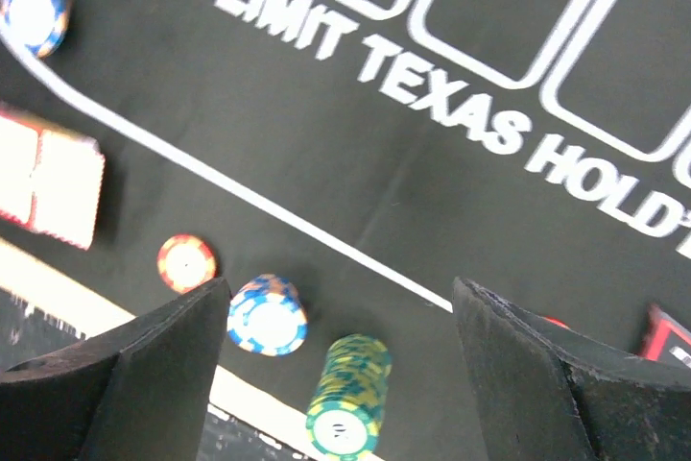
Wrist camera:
To push the lone red chip located at <185, 262> toward the red-edged triangle marker located at <686, 346>, should I put my hand on the left or right side of the lone red chip located at <185, 262>, as seen from the camera? Answer: Left
If the picture were gradually cropped from its left side, which of the red-edged triangle marker located at <686, 346> or the lone red chip located at <185, 262> would survive longer? Answer: The red-edged triangle marker
With a dark bar growing down from the image's top, would the lone red chip located at <185, 262> stay uncovered longer than the red-backed cards located at <19, 163>? Answer: Yes
Which side of the frame should the arm head for if it wants to touch the red-backed cards located at <19, 163>: left or right? Answer: Left
Sliding the red-backed cards located at <19, 163> straight sideways out of the frame, which way is the longer trip, right or left? Answer: Right
Suppose a haze effect is added that grows stronger toward the top of the picture; which of the red-edged triangle marker located at <686, 346> or the lone red chip located at <185, 262> looks hazier? Answer: The lone red chip
